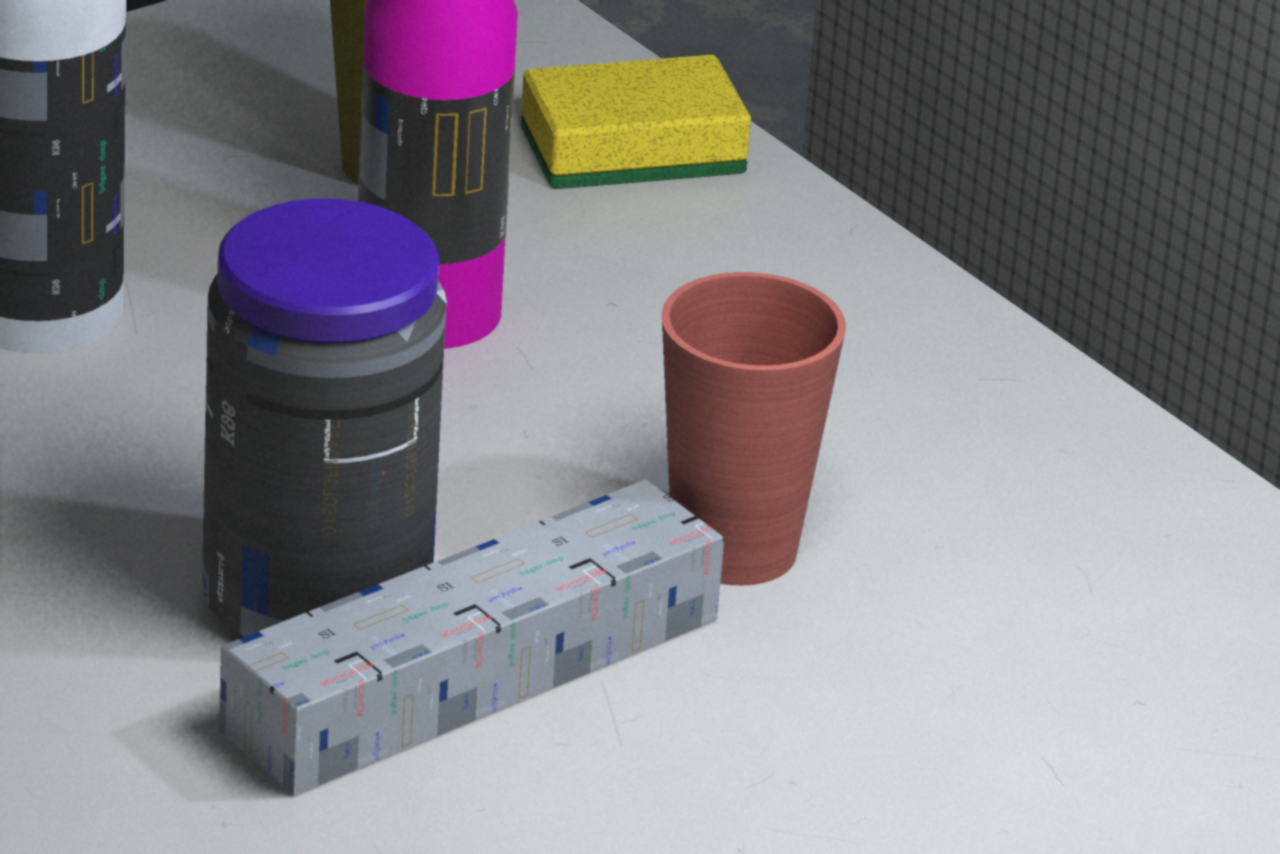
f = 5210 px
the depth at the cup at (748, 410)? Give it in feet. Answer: Around 6.3 ft
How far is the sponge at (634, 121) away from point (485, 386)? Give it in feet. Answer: Around 0.6 ft
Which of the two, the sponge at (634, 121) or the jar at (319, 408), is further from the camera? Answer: The sponge
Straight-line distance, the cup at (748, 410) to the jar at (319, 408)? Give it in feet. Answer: Around 0.5 ft
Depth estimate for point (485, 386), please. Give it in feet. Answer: Around 6.8 ft
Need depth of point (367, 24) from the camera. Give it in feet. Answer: Around 6.7 ft
